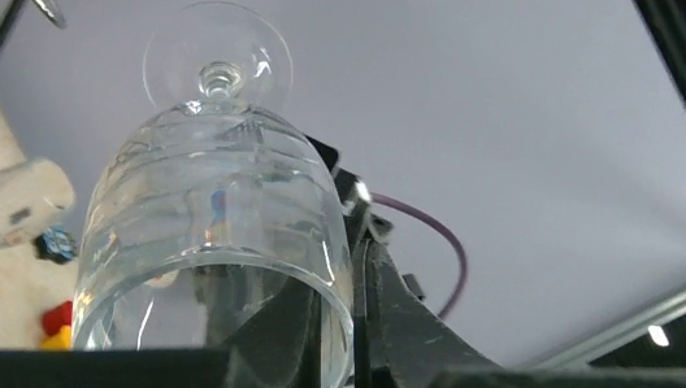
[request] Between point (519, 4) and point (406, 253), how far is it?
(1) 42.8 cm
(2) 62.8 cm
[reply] 1
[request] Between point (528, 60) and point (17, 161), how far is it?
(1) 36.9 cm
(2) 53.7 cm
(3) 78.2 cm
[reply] 3
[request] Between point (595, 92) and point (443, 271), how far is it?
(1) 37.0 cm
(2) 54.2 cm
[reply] 1
